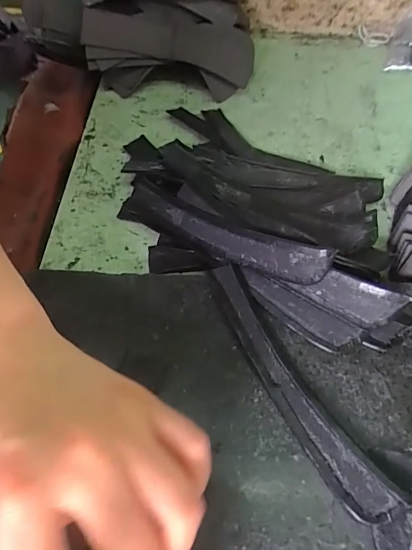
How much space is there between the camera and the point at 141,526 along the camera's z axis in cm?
13.9

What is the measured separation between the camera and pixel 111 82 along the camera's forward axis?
1.290ft

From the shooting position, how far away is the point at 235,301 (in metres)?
0.235

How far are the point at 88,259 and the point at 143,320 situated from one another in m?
0.083

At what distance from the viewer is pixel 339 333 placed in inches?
8.92

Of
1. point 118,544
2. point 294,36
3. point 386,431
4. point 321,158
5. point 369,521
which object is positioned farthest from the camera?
point 294,36

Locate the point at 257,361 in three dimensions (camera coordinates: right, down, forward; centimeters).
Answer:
(3.0, 5.0, 22.1)

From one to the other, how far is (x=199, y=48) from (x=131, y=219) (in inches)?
7.85

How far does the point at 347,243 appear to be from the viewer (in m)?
0.259

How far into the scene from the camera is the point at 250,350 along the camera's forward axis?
0.223m

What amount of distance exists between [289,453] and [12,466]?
13.1 centimetres

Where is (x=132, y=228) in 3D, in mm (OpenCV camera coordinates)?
(-59, -37, 303)

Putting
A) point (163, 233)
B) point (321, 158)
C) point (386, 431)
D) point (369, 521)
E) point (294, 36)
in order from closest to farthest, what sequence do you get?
point (369, 521) < point (386, 431) < point (163, 233) < point (321, 158) < point (294, 36)

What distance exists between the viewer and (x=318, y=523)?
0.181 metres

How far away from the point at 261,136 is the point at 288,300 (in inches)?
7.58

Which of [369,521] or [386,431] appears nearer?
[369,521]

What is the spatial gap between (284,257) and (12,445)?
16.7 cm

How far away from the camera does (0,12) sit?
64.29 inches

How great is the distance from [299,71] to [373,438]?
1.248ft

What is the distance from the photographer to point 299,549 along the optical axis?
0.578 ft

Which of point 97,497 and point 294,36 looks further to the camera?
point 294,36

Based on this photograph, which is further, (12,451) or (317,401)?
(317,401)

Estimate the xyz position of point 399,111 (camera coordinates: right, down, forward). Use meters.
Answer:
(0.196, -0.166, 0.385)
